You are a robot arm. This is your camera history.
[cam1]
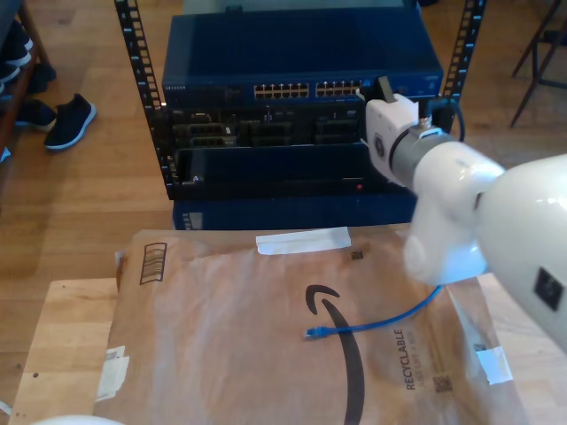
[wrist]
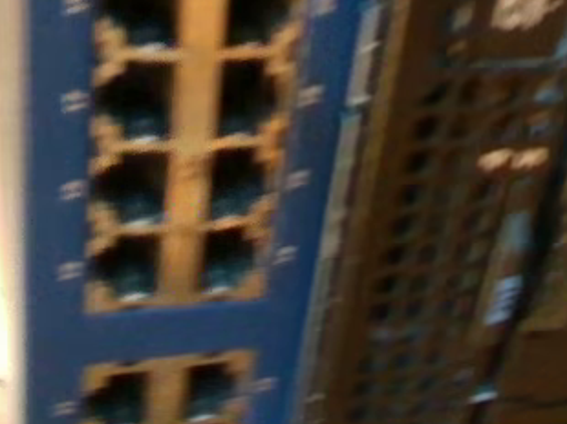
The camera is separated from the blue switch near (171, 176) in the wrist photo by 16.1cm.
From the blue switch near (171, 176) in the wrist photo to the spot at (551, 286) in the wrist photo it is 6.4cm.
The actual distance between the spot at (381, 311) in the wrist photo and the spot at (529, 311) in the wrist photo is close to 2.5cm.
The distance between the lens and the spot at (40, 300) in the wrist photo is 16.9cm.
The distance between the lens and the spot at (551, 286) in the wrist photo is 17.8cm.
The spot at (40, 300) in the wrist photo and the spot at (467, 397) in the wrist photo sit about 7.5cm from each other.
